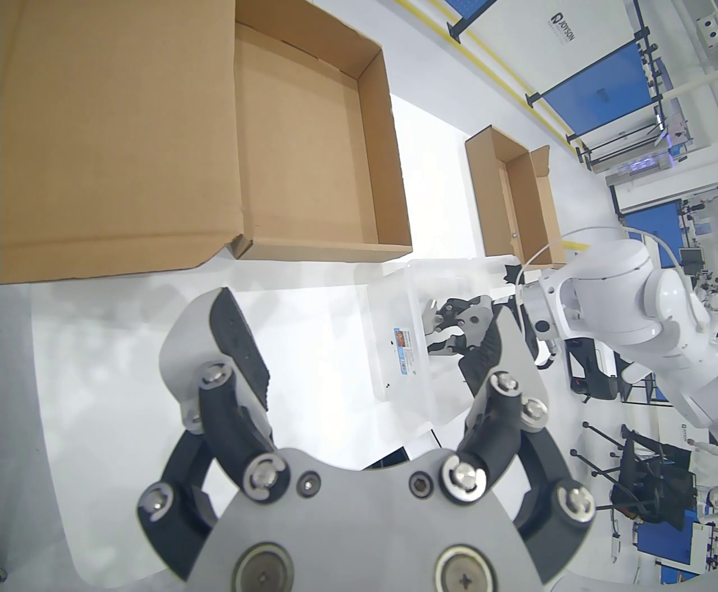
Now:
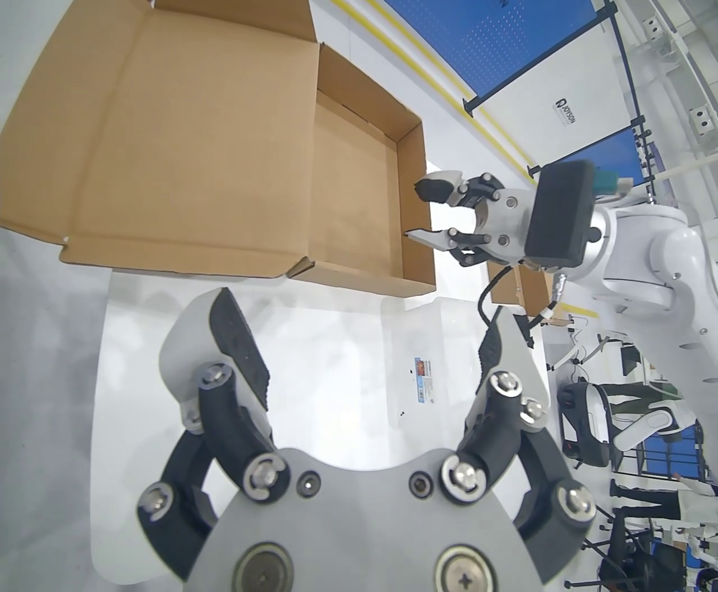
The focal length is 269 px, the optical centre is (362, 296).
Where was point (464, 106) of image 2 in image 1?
[450, 31]
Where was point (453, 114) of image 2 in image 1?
[437, 41]
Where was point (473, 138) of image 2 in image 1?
[463, 68]
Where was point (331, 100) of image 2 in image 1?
[268, 38]
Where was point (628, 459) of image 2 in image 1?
[637, 389]
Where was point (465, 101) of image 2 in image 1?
[450, 25]
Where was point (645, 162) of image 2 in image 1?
[652, 81]
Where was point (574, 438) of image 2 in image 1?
[582, 375]
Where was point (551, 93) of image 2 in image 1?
[544, 9]
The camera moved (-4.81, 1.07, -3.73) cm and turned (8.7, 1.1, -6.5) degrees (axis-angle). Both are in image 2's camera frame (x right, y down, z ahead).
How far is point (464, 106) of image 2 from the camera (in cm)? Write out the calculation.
Match in image 1: (450, 31)
Lens distortion: too large to triangulate
Depth: about 252.4 cm
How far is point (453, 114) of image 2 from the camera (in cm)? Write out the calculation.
Match in image 1: (437, 41)
Lens distortion: too large to triangulate
Depth: about 233.9 cm
